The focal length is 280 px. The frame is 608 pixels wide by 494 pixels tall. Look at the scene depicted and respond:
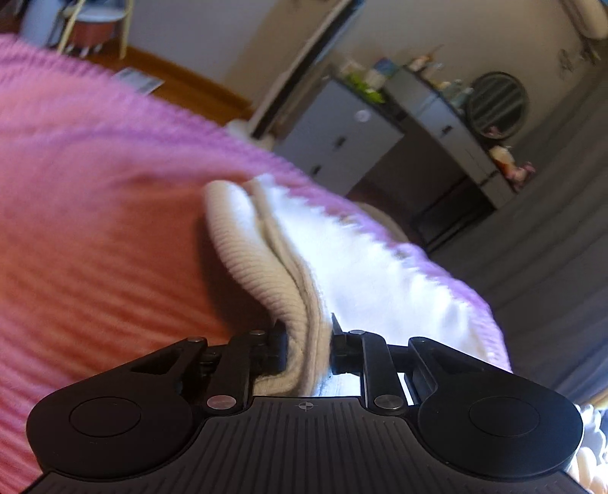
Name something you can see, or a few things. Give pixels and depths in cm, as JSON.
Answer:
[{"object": "pink bedspread", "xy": [95, 227], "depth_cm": 15.1}]

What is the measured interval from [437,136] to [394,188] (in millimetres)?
606

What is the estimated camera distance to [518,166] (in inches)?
50.60

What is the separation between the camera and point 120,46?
40.70 inches

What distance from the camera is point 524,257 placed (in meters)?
1.085

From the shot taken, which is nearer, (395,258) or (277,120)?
(395,258)

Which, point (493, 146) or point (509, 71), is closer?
point (509, 71)

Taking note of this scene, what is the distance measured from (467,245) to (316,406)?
5.471ft

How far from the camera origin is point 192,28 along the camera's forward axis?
3.554 feet

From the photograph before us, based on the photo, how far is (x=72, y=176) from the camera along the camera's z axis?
0.154 meters

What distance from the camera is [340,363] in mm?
105

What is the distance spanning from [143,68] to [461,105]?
70.50 inches

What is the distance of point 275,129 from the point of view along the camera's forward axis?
4.338 ft

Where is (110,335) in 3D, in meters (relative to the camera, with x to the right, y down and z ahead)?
(-0.109, 0.047, 0.127)

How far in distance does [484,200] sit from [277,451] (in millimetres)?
1794

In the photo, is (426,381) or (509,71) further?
(509,71)

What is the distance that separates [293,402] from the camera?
0.203 ft

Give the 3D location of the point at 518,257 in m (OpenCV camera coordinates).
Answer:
(1.068, 0.028, 1.122)
